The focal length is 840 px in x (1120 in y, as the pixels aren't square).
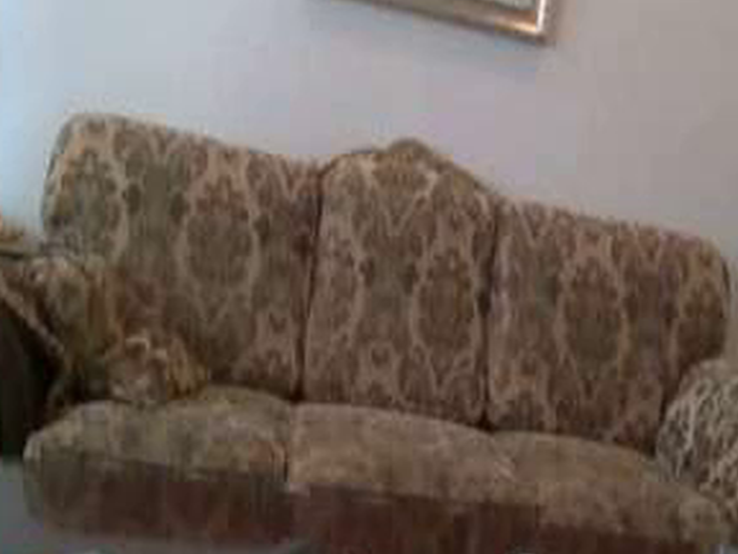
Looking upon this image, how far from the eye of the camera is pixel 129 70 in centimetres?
280.8

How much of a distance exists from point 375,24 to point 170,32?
2.191 feet

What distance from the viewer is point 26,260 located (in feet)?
6.950

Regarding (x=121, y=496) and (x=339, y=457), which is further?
(x=339, y=457)

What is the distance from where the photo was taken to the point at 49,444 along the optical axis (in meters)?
1.864

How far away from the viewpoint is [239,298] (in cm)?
249.6

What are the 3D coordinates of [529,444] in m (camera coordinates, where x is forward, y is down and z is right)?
(2.336, 0.357, 0.463)

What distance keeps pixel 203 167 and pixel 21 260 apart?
22.73 inches

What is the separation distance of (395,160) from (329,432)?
0.781 m

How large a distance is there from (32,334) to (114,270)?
0.365 m

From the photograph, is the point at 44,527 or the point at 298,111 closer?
the point at 44,527

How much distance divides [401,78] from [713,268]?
1.146 meters

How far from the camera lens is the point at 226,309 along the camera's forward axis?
2.489 metres

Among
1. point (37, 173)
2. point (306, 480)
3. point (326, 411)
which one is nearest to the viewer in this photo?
point (306, 480)

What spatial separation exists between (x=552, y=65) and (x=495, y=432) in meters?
1.008

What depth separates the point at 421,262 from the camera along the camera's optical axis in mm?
2567

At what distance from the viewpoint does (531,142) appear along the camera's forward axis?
2880 millimetres

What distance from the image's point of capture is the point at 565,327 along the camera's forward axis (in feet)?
8.354

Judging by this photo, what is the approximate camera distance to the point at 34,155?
2807 mm

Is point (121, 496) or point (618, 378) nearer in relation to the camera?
point (121, 496)

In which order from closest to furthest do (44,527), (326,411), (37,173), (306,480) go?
(44,527) → (306,480) → (326,411) → (37,173)

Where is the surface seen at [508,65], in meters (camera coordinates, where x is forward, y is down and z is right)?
(2.865, -0.552, 0.494)

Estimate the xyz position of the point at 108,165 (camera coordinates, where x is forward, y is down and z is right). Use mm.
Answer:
(2504, -242, -737)
